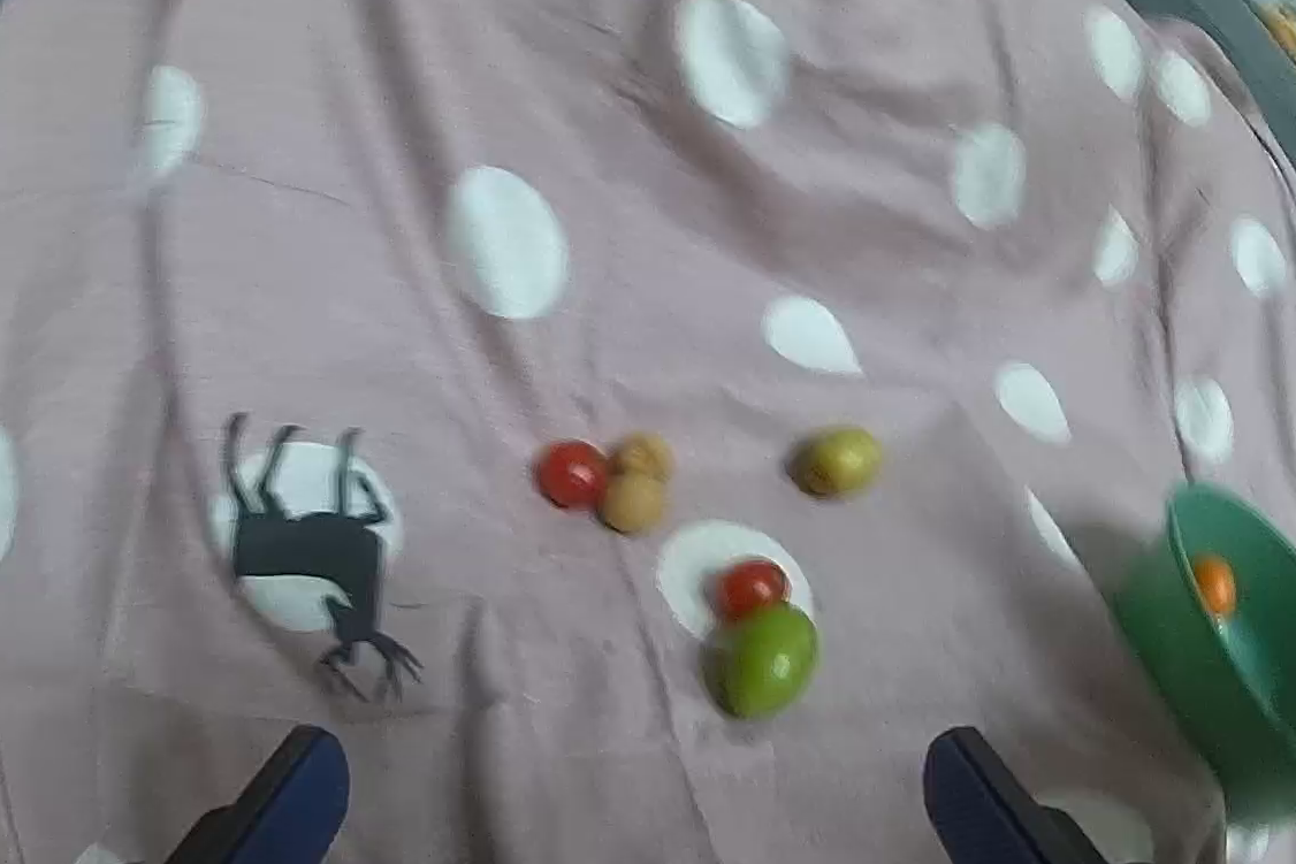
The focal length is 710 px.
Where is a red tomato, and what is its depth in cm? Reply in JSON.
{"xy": [749, 588], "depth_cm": 27.7}
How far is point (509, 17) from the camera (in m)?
0.270
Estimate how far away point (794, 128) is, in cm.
33.3
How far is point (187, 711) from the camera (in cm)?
19.2
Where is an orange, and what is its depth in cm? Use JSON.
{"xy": [1216, 582], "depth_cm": 31.4}
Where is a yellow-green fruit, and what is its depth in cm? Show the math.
Location: (836, 461)
Endpoints: (835, 427), (835, 498)
Apparent size = 498 - 427 = 71 px
Real size ≈ 3.5 cm
Distance = focal length × real size / apparent size = 710 × 3.5 / 71 = 35.0 cm
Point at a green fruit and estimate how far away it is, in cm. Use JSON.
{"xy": [767, 663], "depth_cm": 24.7}
